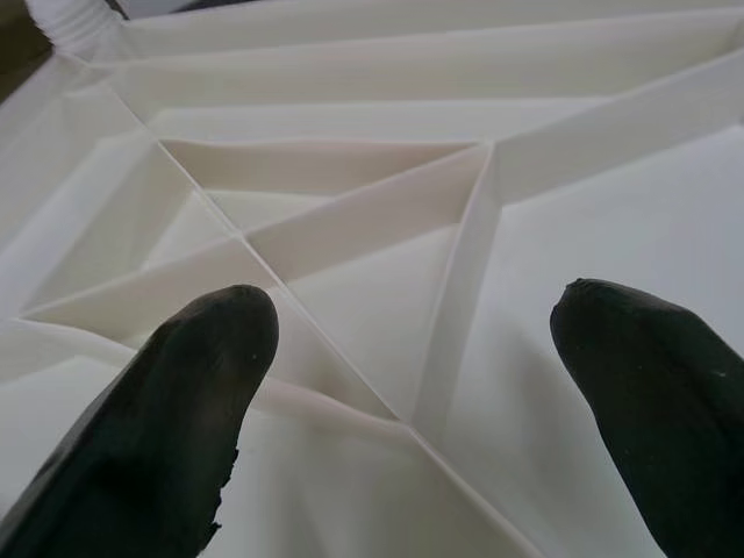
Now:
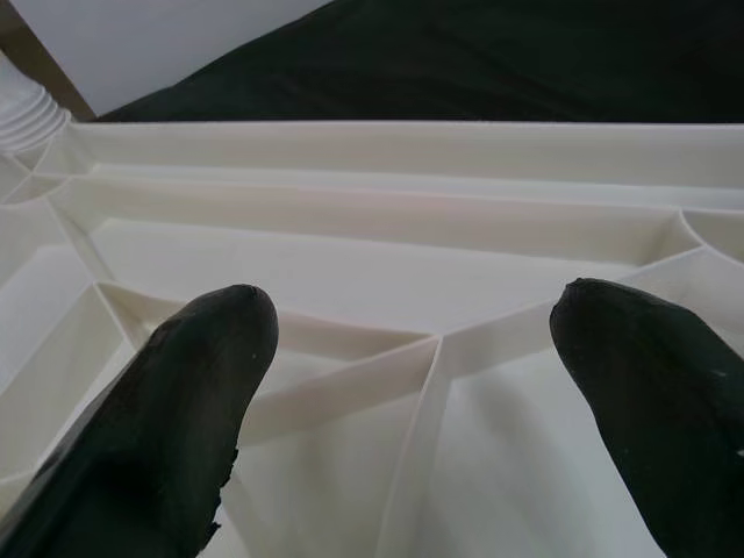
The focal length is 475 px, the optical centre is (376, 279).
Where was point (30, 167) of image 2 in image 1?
[87, 60]
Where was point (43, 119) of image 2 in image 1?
[94, 17]
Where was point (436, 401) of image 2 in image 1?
[488, 213]
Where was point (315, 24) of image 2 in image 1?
out of view
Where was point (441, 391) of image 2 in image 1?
[492, 204]
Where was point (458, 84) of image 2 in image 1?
out of view
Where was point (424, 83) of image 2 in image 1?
out of view
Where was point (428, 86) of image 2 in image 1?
out of view
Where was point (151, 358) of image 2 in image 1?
on the gripper
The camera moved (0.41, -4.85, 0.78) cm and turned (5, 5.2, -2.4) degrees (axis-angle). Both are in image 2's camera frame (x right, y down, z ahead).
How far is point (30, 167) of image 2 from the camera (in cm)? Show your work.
Same point in image 1: (87, 60)
Lens distortion: small
Corrected for the turn = (87, 60) rotated by (-5, -5.2, 2.4) degrees = (46, 84)
Parallax in y = 84 - 167 = -83 px
Pixels from centre = 84 - 279 = -195 px
Depth = (focal length * move down - pixels from centre * move ahead) / parallax = (475 * (-4.85) - (-195) * 0.78) / (-83) = (-2303.75 - (-152.1)) / (-83) = -2151.65 / (-83) = 25.9 cm
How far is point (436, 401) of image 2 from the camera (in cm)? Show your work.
Same point in image 1: (488, 213)
Lens distortion: small
Corrected for the turn = (488, 213) rotated by (-5, -5.2, 2.4) degrees = (444, 259)
Parallax in y = 259 - 401 = -142 px
Pixels from centre = 259 - 279 = -20 px
Depth = (focal length * move down - pixels from centre * move ahead) / parallax = (475 * (-4.85) - (-20) * 0.78) / (-142) = (-2303.75 - (-15.6)) / (-142) = -2288.15 / (-142) = 16.1 cm
